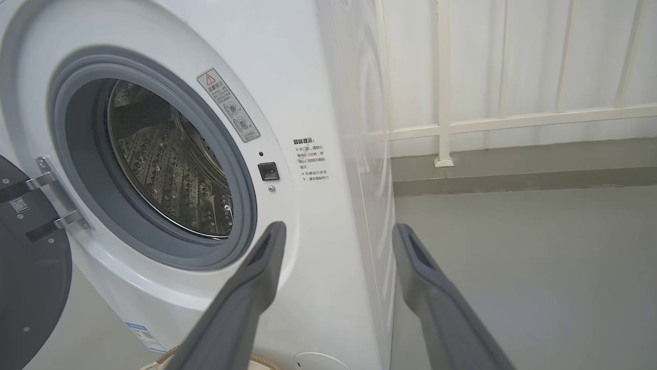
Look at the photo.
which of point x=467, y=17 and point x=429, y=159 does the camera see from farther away point x=429, y=159
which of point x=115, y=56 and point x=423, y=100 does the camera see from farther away point x=423, y=100
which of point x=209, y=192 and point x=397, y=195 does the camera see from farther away point x=397, y=195
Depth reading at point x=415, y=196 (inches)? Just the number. 42.7
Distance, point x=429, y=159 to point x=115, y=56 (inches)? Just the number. 41.6
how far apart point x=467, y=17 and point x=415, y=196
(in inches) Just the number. 25.2
